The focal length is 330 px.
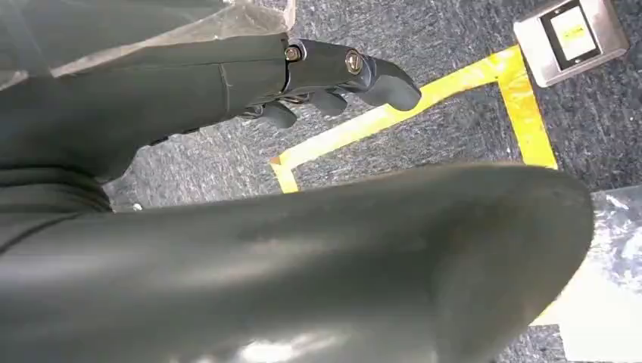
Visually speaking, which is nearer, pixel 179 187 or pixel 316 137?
pixel 316 137

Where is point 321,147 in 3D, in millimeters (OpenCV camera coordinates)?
(-12, -79, 720)

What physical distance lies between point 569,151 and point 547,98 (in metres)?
0.09

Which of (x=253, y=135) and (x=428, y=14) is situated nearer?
(x=428, y=14)

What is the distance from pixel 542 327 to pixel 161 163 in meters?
1.01

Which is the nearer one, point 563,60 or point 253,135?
point 563,60

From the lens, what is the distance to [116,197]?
3.533ft

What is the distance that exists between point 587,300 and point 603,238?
0.12 metres

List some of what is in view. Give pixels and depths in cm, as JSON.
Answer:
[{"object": "yellow screen", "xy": [571, 38], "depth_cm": 49.0}]

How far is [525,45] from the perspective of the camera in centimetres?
51.7

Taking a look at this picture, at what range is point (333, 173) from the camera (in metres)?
0.72

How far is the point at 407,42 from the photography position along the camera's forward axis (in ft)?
1.96

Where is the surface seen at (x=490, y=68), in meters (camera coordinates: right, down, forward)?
(0.278, -0.196, 0.548)

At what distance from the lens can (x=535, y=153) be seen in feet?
1.78

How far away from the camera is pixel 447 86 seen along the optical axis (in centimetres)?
58.4

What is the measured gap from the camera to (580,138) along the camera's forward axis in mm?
511

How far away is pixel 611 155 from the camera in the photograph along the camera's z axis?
498mm

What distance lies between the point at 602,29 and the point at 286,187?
63.7 centimetres
